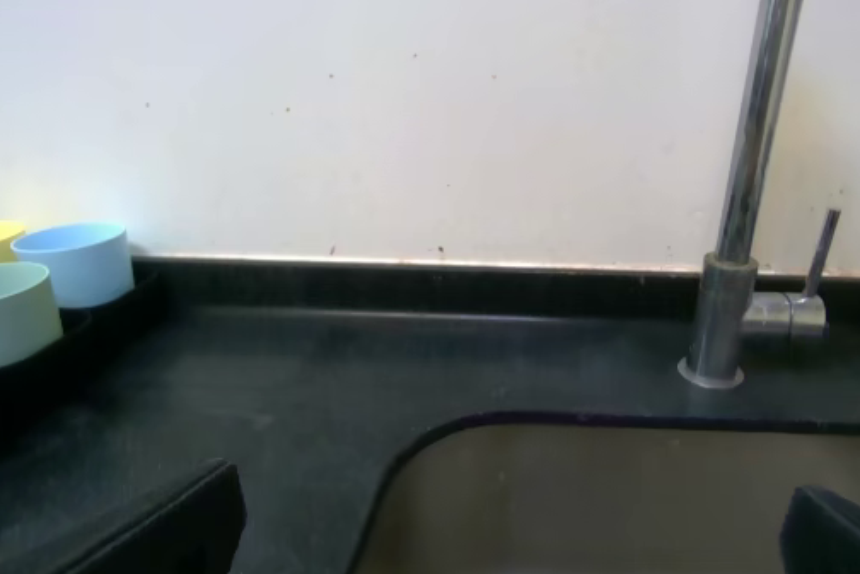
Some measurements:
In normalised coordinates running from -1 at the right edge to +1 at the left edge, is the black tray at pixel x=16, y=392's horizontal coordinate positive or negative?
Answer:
Positive.
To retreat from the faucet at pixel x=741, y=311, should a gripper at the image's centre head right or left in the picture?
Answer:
Left.
